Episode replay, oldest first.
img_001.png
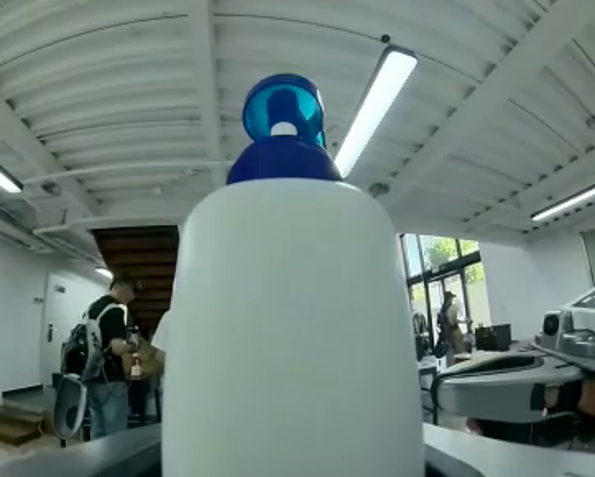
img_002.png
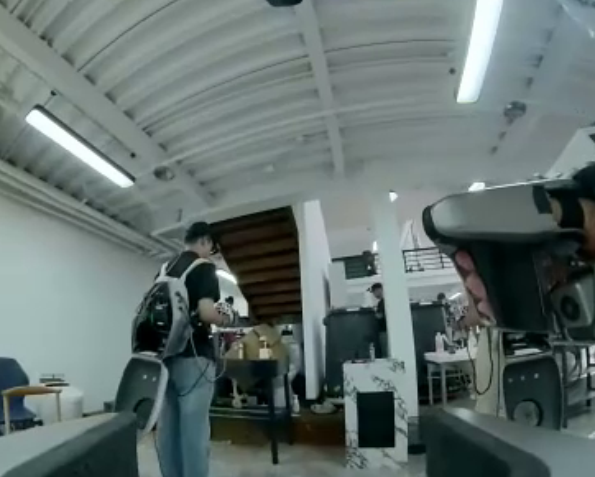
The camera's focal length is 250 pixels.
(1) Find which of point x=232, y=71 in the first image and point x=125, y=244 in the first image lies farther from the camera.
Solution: point x=125, y=244 in the first image
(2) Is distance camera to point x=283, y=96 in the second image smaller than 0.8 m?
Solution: no
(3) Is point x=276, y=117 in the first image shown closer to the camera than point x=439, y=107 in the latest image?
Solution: yes
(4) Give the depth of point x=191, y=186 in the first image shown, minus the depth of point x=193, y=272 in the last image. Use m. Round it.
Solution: 1.6 m
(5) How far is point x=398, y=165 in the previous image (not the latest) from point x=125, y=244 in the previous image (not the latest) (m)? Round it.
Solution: 3.7 m
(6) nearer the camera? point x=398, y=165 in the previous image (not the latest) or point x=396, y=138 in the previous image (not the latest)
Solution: point x=396, y=138 in the previous image (not the latest)
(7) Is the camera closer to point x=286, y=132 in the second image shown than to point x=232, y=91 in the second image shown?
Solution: no
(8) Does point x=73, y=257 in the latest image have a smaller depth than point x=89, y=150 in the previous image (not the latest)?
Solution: no
